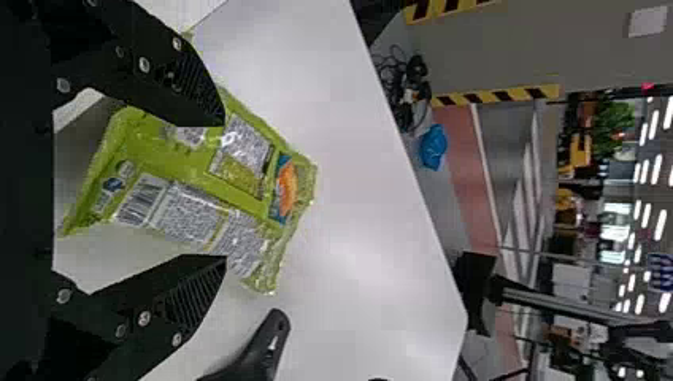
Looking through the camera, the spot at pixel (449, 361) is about 102.6 centimeters away.
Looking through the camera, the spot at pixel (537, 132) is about 679.2 centimeters away.
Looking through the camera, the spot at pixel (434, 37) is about 212.3 centimeters away.
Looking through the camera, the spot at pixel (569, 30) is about 177.0 centimeters away.
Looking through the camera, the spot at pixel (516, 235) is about 579.2 centimeters away.
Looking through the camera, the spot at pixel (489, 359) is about 455.4 centimeters away.
